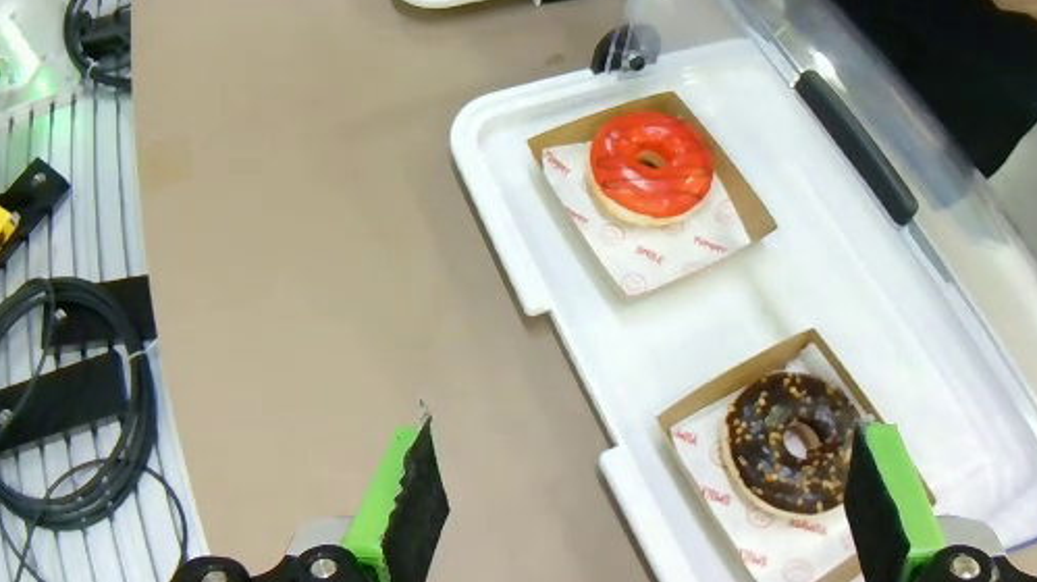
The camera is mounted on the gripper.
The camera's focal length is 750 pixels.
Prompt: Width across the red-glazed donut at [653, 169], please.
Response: 87 mm.

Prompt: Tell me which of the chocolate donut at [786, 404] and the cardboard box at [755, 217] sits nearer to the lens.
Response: The chocolate donut.

